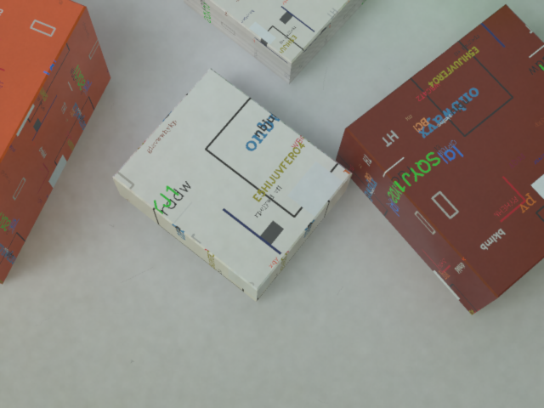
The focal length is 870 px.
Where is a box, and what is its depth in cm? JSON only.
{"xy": [232, 183], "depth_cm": 41.3}
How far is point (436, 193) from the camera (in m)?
0.396
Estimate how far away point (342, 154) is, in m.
0.431
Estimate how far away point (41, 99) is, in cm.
37.9
